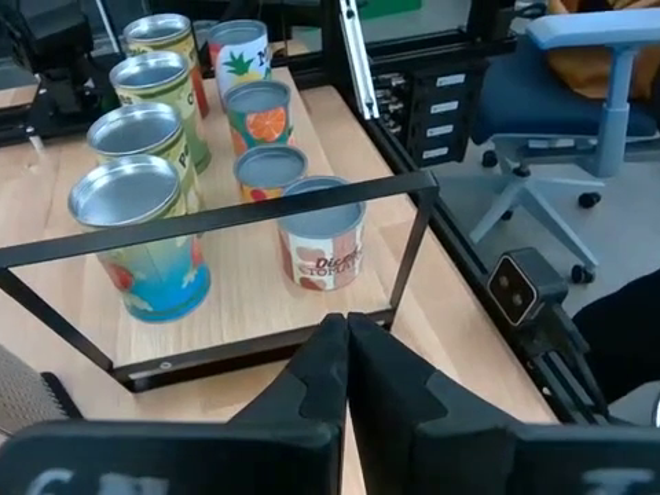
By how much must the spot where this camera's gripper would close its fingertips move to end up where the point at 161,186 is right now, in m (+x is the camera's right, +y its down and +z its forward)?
(-0.108, -0.058, 0.160)

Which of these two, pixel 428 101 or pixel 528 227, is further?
pixel 528 227

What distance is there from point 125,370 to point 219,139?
10.64 inches

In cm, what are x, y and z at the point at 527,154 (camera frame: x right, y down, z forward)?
(50.4, -23.8, 117.7)

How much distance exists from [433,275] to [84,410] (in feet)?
0.991

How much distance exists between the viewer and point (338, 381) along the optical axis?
0.229ft

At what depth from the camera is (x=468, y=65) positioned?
2.230ft

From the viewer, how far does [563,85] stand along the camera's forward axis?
1159 mm

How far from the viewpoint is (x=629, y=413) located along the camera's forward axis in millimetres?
1103

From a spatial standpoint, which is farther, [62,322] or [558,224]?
[558,224]

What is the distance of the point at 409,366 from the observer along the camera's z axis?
77mm

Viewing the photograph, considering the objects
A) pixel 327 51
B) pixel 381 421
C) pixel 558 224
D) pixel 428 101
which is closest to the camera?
pixel 381 421

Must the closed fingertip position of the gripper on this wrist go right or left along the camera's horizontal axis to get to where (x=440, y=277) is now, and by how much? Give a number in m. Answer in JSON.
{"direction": "right", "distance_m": 0.094}

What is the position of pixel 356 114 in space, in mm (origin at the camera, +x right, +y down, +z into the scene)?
(34, -176, 595)

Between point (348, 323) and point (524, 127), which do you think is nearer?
point (348, 323)

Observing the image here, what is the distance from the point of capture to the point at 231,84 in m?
0.465

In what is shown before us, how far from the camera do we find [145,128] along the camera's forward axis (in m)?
0.316

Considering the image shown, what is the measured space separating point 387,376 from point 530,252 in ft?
0.995

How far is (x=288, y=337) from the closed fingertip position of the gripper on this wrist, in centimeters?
21.1

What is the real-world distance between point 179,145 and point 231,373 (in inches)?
6.85

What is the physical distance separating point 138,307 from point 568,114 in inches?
43.30

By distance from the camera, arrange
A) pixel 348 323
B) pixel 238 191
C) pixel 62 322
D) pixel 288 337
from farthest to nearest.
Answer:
pixel 238 191 > pixel 288 337 > pixel 62 322 > pixel 348 323

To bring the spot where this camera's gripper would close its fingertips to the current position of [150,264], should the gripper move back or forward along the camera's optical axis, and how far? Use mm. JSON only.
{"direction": "forward", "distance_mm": 163}

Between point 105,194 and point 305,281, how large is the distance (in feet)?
0.489

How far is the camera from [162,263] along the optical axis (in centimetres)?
27.6

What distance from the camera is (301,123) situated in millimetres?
490

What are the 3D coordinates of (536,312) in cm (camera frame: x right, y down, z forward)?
(14.7, 4.7, 32.7)
